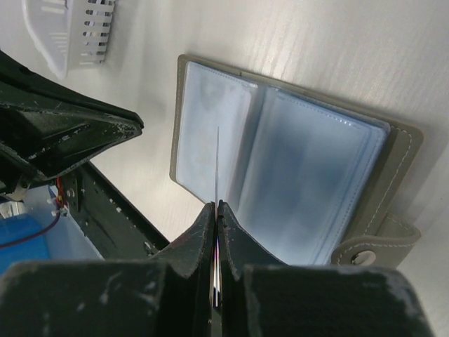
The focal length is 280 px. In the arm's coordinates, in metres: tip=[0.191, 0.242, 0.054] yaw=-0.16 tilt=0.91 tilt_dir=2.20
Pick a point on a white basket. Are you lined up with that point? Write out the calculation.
White basket: pixel (69, 29)
Where the gripper would land if lowered vertically: (254, 192)
Gap right in the picture ≈ -0.186 m
Gap up in the picture ≈ 0.113 m
Picture right, in the arm's axes = (cos(yaw), sin(yaw)) = (cos(-0.16), sin(-0.16)) = (0.987, -0.159)
Picture up, in the arm's axes = (-sin(yaw), cos(yaw)) = (0.159, 0.987)
Move = gap right · picture right + gap up · picture up = -0.186 · (0.987, -0.159) + 0.113 · (0.159, 0.987) = (-0.166, 0.141) m
Goal = tip + move = (0.191, 0.242) + (-0.166, 0.141) = (0.025, 0.383) m
Distance to move = √((-0.166)² + 0.141²) = 0.218 m
Lined up (within 0.02 m)? 0.218 ≥ 0.02, so no
